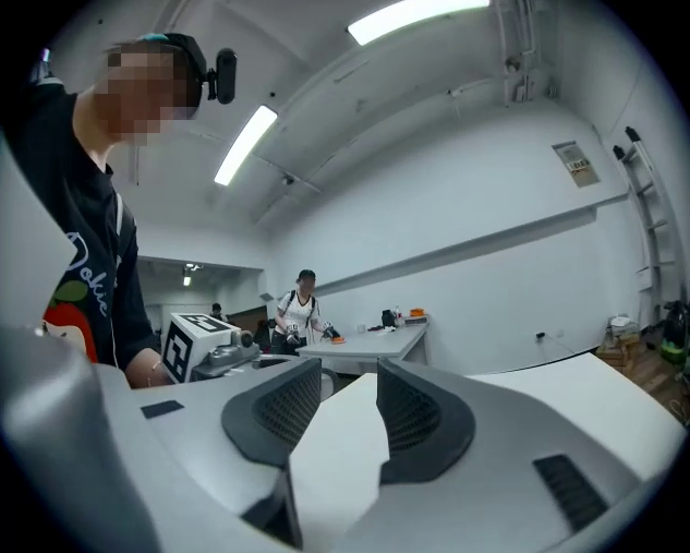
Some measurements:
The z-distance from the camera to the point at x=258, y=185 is 2.47 metres.
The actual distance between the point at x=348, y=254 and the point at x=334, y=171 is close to 1.34 metres.
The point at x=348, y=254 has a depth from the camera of 2.26 metres.
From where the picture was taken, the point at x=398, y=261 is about 1.83 metres away.
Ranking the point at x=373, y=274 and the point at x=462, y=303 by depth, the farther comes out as the point at x=373, y=274.
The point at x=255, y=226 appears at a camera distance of 3.22 metres.
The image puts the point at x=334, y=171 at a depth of 2.30 metres.
